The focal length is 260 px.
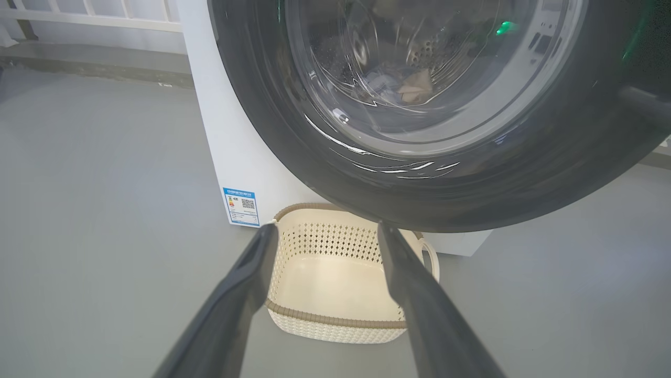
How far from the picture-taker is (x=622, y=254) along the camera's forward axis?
26.49 inches

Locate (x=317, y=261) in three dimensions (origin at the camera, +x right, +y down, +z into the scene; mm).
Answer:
(-40, 171, 560)

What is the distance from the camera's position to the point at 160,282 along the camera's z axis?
48.1 cm

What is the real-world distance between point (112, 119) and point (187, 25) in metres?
0.730

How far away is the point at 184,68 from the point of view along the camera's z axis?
1002 millimetres

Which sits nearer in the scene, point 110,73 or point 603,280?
point 603,280

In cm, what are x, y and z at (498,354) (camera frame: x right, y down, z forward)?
(28.8, 30.4, 44.1)

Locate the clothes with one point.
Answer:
(403, 88)

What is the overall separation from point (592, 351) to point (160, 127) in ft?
4.036

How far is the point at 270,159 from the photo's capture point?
0.455m

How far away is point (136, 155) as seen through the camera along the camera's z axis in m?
0.725

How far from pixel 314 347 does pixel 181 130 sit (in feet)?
2.482

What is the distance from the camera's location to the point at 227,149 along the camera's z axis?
0.452m

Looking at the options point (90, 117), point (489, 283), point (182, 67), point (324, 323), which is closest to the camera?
point (324, 323)

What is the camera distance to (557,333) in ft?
1.589

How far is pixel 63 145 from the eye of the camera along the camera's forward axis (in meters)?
0.719

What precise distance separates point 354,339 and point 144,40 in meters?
1.336

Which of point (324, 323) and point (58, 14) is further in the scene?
point (58, 14)
